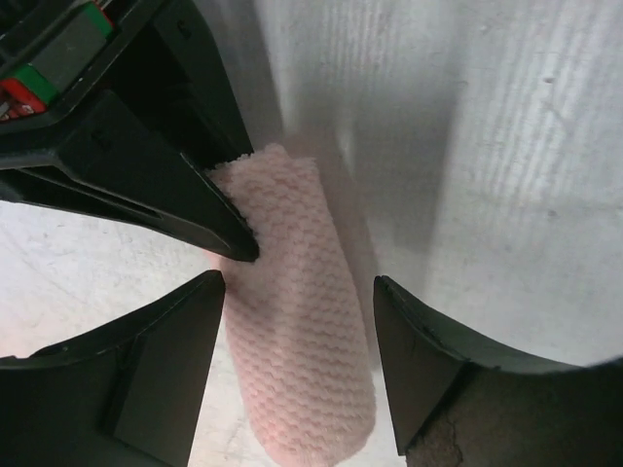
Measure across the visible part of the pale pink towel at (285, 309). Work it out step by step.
Actual size ≈ 5.6 cm
Edge pixels: (225, 324), (356, 292)
Size in pixels = √((356 - 225)² + (324 - 292)²) = 135 px
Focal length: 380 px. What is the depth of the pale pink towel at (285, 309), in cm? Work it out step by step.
Depth = focal length × actual size / size in pixels = 380 × 5.6 / 135 = 15.8 cm
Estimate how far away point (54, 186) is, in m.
0.128
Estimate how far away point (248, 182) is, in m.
0.136
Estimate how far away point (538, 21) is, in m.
0.119
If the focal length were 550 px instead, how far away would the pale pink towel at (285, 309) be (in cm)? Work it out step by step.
Depth = focal length × actual size / size in pixels = 550 × 5.6 / 135 = 22.8 cm
